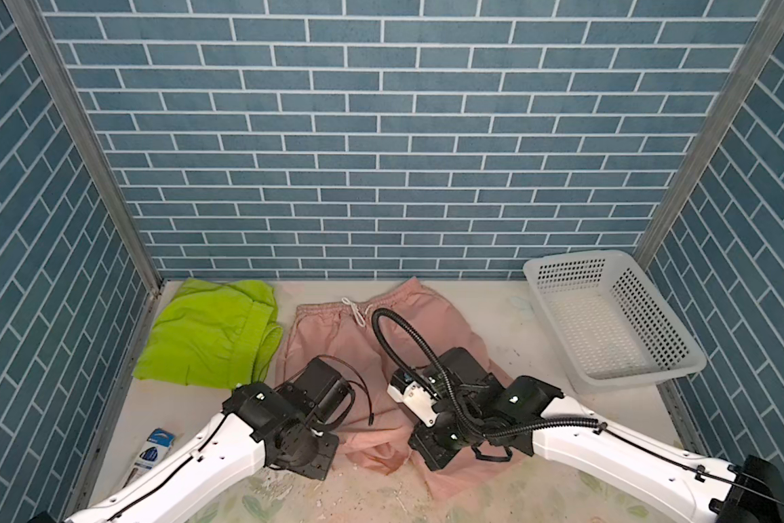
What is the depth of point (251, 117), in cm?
96.5
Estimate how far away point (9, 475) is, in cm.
77.7
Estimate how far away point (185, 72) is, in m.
0.90
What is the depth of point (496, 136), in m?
0.99
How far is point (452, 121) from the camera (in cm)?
96.6
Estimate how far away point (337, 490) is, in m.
0.91
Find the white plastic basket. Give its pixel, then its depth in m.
(617, 329), 1.158 m
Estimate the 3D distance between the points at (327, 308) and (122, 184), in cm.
51.8
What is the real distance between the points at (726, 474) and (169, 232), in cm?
113.6
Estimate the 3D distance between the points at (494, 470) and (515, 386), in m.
0.38
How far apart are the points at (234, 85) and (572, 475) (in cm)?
95.2
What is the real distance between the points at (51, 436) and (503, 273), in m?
1.05
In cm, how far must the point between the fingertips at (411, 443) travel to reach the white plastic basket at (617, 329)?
64.0
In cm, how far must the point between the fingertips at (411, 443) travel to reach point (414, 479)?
13.4
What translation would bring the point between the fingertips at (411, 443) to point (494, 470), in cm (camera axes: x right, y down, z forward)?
16.0, 7.4, 10.9
